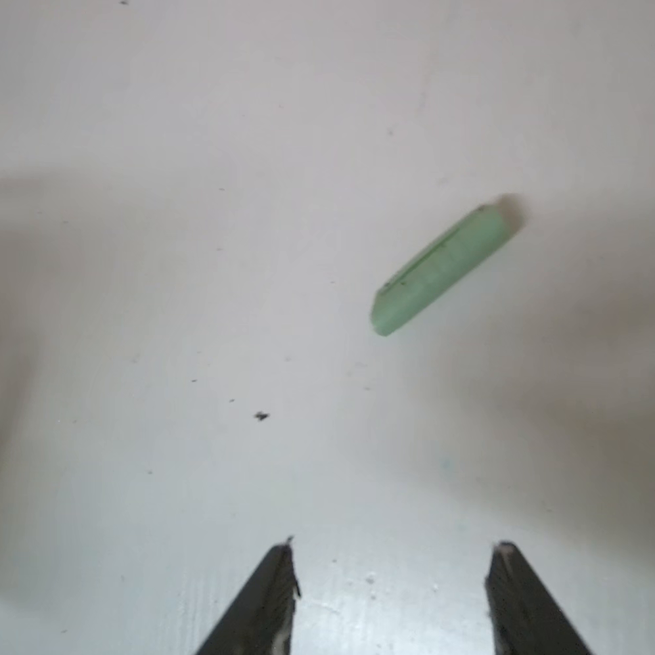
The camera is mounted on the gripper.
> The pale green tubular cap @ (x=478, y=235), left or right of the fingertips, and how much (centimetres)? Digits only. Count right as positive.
+3.3
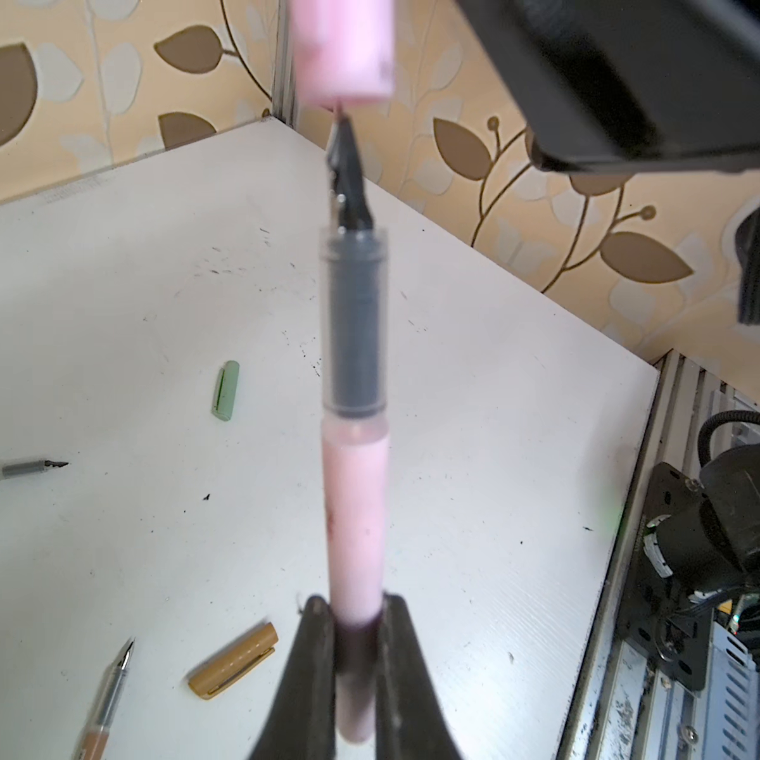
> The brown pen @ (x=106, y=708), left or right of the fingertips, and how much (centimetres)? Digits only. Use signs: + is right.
-14.7
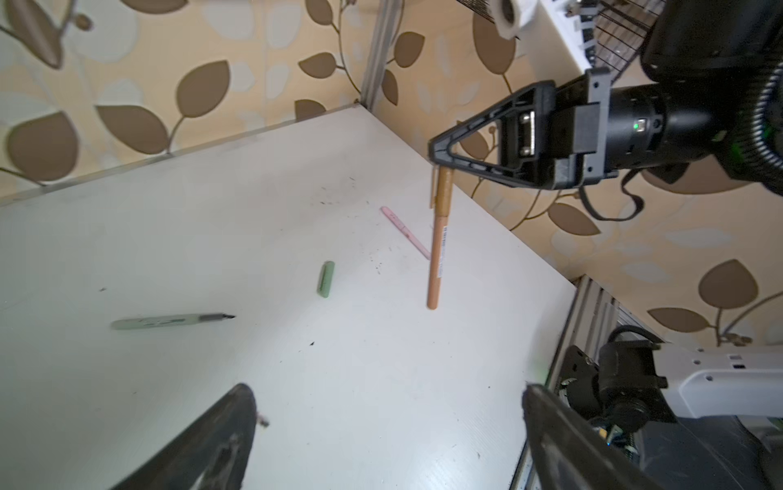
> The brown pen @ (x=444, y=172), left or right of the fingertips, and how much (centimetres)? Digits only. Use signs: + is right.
+4.3
